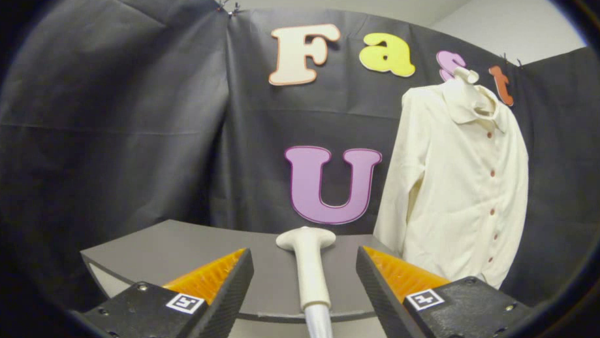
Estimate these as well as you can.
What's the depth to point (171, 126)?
About 19.9 in from the camera.
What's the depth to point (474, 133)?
About 13.1 in from the camera.
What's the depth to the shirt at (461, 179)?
About 12.8 in from the camera.
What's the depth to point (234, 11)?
About 27.6 in from the camera.
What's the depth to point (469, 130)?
About 13.1 in from the camera.
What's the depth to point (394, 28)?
About 27.7 in from the camera.
